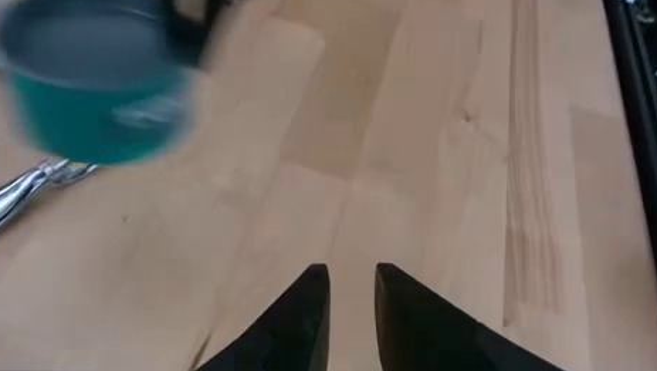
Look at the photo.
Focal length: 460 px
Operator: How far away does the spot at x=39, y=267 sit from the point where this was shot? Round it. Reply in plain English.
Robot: The spot at x=39, y=267 is at a depth of 20 cm.
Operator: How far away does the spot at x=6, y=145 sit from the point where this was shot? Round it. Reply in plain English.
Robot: The spot at x=6, y=145 is at a depth of 24 cm.
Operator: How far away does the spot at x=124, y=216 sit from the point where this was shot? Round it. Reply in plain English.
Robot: The spot at x=124, y=216 is at a depth of 23 cm.
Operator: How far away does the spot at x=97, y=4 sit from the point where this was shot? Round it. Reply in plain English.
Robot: The spot at x=97, y=4 is at a depth of 16 cm.
